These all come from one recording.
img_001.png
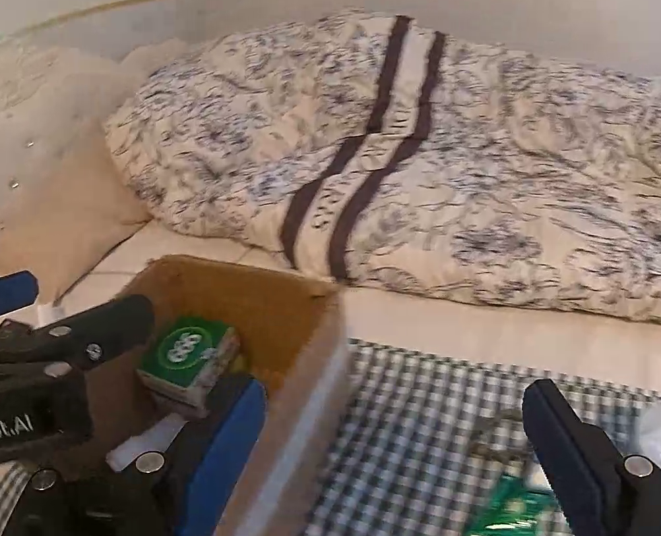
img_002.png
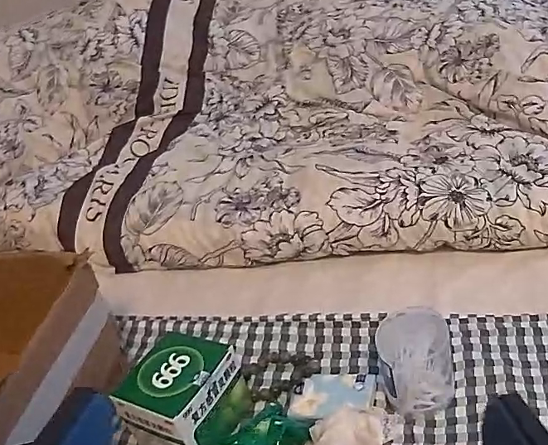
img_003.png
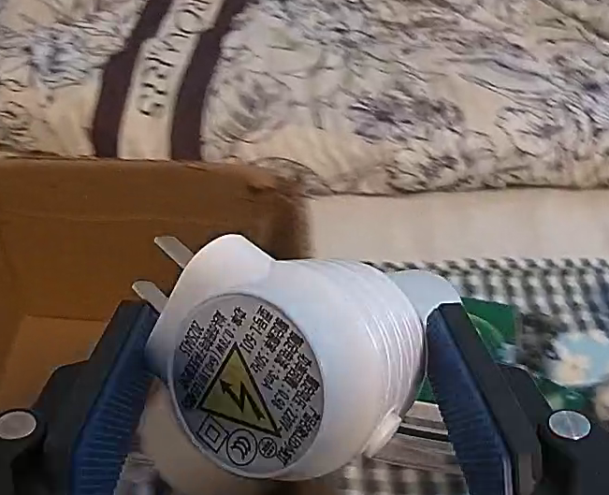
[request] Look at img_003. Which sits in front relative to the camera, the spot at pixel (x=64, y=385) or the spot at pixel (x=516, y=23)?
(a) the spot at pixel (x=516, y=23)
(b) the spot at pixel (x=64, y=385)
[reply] (b)
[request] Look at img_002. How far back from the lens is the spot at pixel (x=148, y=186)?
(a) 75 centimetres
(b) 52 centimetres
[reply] (a)
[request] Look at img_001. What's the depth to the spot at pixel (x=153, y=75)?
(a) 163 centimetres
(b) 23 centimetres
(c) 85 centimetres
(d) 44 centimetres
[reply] (c)
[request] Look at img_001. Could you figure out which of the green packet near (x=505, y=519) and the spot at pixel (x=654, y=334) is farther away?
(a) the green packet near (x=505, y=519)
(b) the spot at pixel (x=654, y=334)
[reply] (b)
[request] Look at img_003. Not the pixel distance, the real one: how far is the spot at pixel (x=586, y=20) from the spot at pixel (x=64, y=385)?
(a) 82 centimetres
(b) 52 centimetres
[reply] (a)
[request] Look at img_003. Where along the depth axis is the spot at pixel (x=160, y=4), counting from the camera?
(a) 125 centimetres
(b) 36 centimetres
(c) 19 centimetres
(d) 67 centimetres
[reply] (d)
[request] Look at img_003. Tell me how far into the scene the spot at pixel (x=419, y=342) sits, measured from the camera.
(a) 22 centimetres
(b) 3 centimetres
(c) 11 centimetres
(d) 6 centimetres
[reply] (c)
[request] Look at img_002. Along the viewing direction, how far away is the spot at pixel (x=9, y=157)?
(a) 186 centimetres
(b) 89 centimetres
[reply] (b)
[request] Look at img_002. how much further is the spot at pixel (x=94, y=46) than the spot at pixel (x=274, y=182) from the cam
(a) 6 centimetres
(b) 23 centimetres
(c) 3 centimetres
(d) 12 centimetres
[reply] (b)
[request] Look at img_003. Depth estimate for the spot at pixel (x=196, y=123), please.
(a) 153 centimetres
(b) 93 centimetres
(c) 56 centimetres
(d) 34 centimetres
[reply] (c)
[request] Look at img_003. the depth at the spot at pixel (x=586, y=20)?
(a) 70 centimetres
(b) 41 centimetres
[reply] (a)
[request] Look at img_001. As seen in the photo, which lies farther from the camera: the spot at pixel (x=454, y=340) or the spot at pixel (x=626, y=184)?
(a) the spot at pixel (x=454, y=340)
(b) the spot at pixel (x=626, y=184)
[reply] (b)
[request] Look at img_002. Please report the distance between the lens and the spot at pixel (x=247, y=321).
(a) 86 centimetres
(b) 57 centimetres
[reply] (b)
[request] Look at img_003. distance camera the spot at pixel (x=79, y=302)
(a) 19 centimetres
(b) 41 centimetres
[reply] (b)
